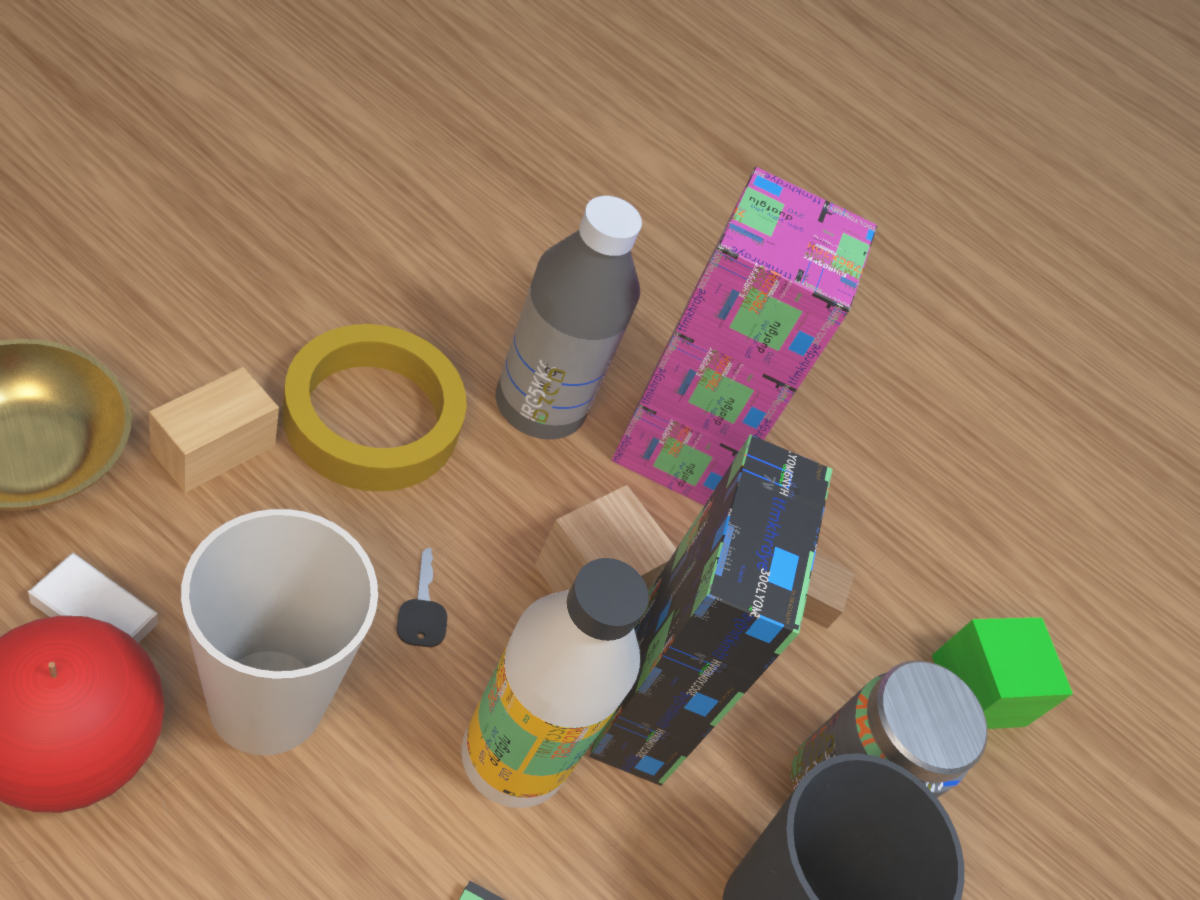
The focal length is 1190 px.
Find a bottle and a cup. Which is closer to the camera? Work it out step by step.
Bottle: at (556, 685), depth ≈ 48.5 cm
Cup: at (275, 621), depth ≈ 57.2 cm
Comparison: 48.5 < 57.2
Answer: bottle
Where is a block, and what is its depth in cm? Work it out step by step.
Location: (213, 428)
Endpoints: (157, 457), (269, 398)
Apparent size = √((269 − 157)² + (457 − 398)²) = 127 px
True size ≈ 6.6 cm
Depth = focal length × true size / apparent size = 1190 × 6.6 / 127 = 61.8 cm
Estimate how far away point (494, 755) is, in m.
0.549
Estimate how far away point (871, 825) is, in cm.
55.6
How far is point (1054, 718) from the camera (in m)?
0.705
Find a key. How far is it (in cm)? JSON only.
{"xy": [422, 612], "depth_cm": 62.8}
